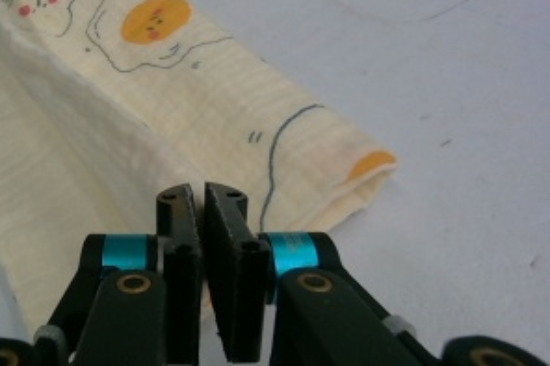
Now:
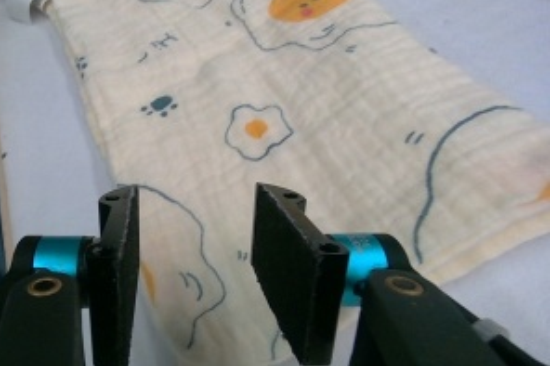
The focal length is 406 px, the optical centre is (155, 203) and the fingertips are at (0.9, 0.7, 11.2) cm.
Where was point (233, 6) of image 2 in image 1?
[88, 32]
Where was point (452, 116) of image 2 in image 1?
[282, 114]
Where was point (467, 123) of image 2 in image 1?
[294, 119]
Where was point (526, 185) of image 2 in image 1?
[339, 168]
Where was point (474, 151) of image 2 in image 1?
[302, 143]
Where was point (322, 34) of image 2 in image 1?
[170, 53]
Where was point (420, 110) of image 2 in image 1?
[257, 112]
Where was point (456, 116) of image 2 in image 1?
[285, 114]
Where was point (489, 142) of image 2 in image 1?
[312, 134]
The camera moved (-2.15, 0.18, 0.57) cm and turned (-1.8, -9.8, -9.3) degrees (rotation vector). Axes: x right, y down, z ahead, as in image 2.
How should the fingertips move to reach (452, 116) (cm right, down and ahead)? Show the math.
Same point in image 1: (282, 114)
Lens distortion: small
With the camera's turn undone = (282, 114) rotated by (1.8, 9.8, 9.3) degrees = (380, 123)
Shift in x = 380 - 452 = -72 px
Pixels from centre = 380 - 155 = 225 px
Depth = (focal length * move right - pixels from centre * move ahead) / shift = (406 * (-2.15) - 225 * 0.57) / (-72) = (-872.9 - 128.25) / (-72) = -1001.15 / (-72) = 13.9 cm
Right of the camera = (x - centre x) * depth / focal length = (452 - 155) * 13.9 / 406 = 10.2 cm
Down from the camera = (y - centre y) * depth / focal length = (116 - 203) * 13.9 / 406 = -3.0 cm
Offset = (right, down, depth) - fingertips = (10.2, -3.0, 13.9) - (0.9, 0.7, 11.2) = (9.3, -3.7, 2.7) cm
Would closing now pinch that exact spot? no
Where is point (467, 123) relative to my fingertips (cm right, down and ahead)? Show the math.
Same point in image 1: (294, 119)
Lens distortion: small
With the camera's turn undone = (294, 119) rotated by (1.8, 9.8, 9.3) degrees = (393, 130)
Shift in x = 393 - 467 = -74 px
Pixels from centre = 393 - 155 = 238 px
Depth = (focal length * move right - pixels from centre * move ahead) / shift = (406 * (-2.15) - 238 * 0.57) / (-74) = (-872.9 - 135.66) / (-74) = -1008.56 / (-74) = 13.6 cm
Right of the camera ≈ 10.6 cm
Down from the camera ≈ -2.7 cm
Offset = (right, down, depth) - fingertips = (10.6, -2.7, 13.6) - (0.9, 0.7, 11.2) = (9.7, -3.4, 2.4) cm
Would closing now pinch that exact spot? no
